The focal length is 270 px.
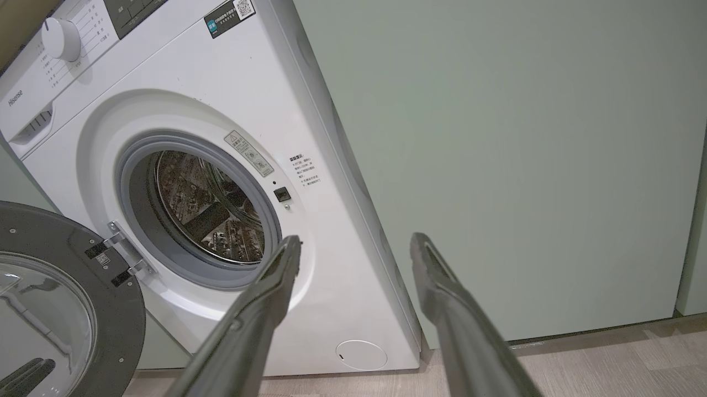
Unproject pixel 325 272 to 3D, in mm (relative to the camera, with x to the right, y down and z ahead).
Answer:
(-51, 133, 474)

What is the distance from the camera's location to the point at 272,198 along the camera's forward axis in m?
0.443

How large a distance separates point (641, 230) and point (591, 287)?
0.371 feet

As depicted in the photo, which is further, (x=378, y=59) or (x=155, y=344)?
(x=155, y=344)

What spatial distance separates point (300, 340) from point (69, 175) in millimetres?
554

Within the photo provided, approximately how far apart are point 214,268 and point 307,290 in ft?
0.786

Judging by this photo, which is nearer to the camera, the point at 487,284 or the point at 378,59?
the point at 378,59

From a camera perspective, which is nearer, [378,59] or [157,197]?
[378,59]

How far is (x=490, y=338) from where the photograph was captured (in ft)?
0.213

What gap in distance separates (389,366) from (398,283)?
23.1 cm

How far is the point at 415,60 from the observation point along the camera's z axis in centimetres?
31.1

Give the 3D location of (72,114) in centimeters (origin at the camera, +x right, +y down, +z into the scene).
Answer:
(-46.3, -13.4, 41.8)

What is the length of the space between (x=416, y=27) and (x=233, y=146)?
0.299 metres

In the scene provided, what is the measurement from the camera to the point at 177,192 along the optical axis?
0.573 meters

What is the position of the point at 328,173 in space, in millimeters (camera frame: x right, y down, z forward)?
(-37, -33, 385)

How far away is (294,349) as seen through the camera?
60.8 cm

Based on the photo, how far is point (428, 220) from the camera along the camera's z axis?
40.2 cm

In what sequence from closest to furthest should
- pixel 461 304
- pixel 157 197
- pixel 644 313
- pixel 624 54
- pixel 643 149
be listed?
1. pixel 461 304
2. pixel 624 54
3. pixel 643 149
4. pixel 644 313
5. pixel 157 197

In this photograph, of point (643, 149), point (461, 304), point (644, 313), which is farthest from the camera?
point (644, 313)

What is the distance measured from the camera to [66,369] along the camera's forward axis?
0.441m

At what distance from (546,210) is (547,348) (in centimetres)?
35.5

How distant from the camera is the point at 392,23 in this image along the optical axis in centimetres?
29.8

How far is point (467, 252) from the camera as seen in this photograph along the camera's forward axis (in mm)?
417
